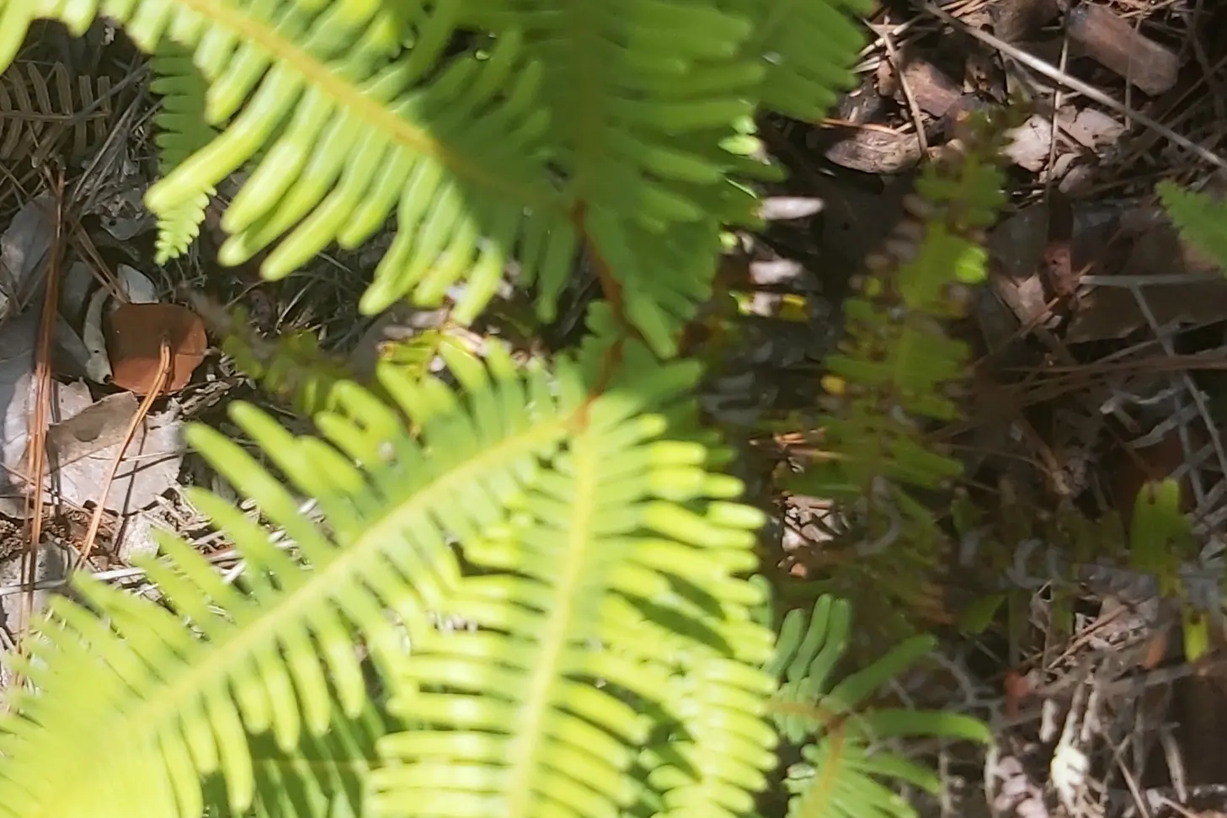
Query: Can you tell how far the bright green fern leaf at (x=179, y=140) is from the camera? Report lengths in m. Just the number.
Result: 0.440
Query: which one is more distant the fern frond at (x=907, y=379) or the brown pine needle at (x=42, y=410)
Result: brown pine needle
